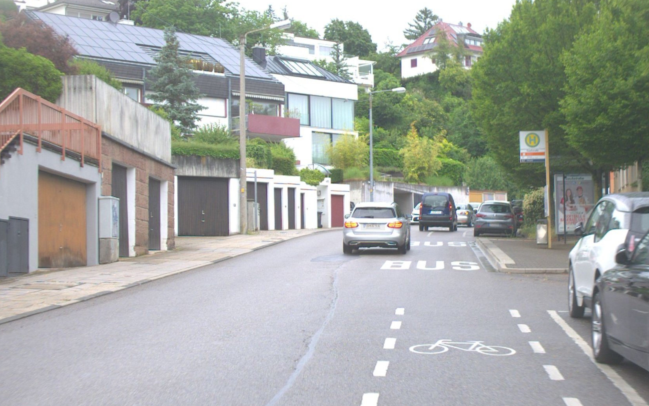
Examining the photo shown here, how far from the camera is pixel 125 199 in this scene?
104 feet

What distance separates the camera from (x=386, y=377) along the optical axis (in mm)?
11282

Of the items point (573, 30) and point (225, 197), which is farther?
point (225, 197)

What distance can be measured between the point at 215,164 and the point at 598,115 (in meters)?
24.2

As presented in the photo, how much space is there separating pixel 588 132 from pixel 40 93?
12.8 m

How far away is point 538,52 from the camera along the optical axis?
37535mm

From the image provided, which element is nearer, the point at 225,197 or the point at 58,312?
the point at 58,312

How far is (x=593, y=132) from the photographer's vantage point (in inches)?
1240

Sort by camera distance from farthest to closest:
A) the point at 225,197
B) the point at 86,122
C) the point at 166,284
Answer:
the point at 225,197, the point at 86,122, the point at 166,284

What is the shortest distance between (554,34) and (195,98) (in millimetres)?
41027

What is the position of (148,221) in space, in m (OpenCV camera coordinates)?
(-4.65, 0.47, 35.50)

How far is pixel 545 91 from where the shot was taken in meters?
37.6

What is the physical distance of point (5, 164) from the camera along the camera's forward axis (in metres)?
24.2

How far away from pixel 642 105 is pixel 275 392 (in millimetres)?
21969

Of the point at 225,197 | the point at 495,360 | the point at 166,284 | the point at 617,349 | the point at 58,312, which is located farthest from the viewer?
the point at 225,197

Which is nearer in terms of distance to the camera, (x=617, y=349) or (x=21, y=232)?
(x=617, y=349)

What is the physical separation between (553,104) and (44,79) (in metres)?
14.3

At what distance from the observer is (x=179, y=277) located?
27044 mm

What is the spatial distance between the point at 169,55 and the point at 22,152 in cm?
5351

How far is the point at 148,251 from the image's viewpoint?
117 feet

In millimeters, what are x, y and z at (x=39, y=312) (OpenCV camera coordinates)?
(-3888, 1482, 18330)

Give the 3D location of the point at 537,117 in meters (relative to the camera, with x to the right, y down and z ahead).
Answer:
(6.17, -2.45, 38.85)

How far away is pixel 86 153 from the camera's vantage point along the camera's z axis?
29332mm
